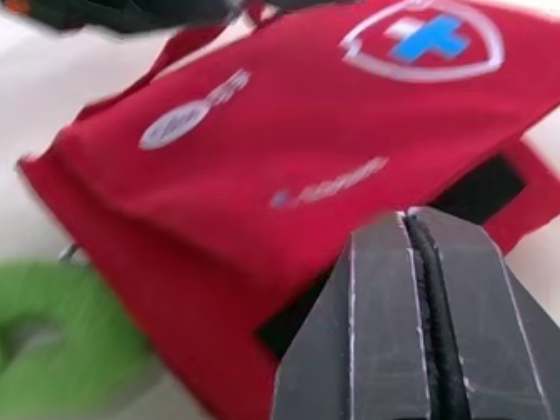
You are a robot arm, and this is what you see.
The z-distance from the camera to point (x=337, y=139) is 0.225 metres.
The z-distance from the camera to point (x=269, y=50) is 0.261 metres.
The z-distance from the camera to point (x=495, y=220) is 0.256 metres.
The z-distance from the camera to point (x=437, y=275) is 0.072 metres.
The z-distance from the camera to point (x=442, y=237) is 0.076 metres.
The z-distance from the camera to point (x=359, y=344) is 0.064 metres.
